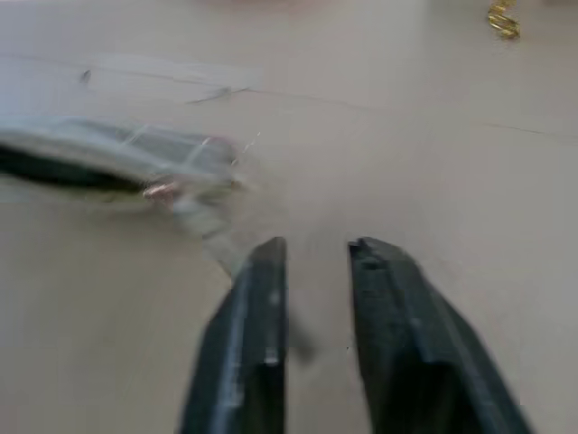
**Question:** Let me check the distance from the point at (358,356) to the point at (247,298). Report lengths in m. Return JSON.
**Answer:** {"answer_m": 0.032}

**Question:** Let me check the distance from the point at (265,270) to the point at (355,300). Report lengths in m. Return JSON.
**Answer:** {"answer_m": 0.022}

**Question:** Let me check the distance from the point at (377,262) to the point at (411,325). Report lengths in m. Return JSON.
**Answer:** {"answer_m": 0.019}

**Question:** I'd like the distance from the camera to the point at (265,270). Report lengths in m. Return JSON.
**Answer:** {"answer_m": 0.075}

